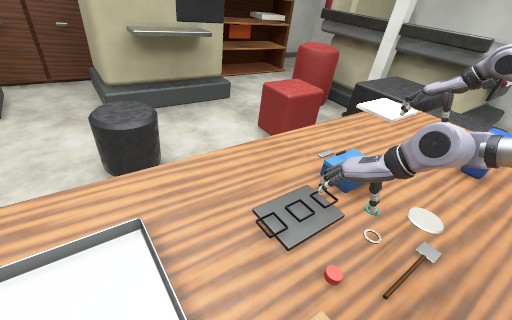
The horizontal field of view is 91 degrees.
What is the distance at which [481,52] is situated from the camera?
2.40 meters

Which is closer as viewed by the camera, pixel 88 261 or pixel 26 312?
pixel 26 312

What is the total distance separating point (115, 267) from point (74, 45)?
146.97 inches

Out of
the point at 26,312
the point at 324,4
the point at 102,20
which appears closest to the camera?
the point at 26,312

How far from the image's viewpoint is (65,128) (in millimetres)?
2520

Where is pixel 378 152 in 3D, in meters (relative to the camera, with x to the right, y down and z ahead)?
(0.609, -0.037, 1.252)

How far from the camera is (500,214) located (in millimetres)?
962

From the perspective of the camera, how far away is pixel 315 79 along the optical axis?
355.0 cm

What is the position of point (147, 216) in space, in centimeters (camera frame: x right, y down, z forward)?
(-32.6, 17.0, 75.6)

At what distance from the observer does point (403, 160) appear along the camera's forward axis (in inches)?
17.72

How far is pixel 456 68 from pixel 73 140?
4.04 metres

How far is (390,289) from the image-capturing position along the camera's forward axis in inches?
25.27

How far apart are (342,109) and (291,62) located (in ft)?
8.95

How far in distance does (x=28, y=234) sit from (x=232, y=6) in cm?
488.1

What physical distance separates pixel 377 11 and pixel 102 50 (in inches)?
165.51

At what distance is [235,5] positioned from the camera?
4.56 metres

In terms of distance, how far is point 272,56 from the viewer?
5.38m

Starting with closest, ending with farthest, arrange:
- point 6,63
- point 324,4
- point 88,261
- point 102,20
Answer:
point 88,261, point 102,20, point 6,63, point 324,4

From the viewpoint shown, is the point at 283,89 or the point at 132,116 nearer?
the point at 132,116

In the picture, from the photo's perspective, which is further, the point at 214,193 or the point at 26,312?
the point at 214,193

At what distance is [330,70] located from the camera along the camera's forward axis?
11.572 feet

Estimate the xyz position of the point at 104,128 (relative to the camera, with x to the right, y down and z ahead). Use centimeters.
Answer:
(-105.6, -22.0, 175.5)

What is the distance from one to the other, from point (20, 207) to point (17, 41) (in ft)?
11.11
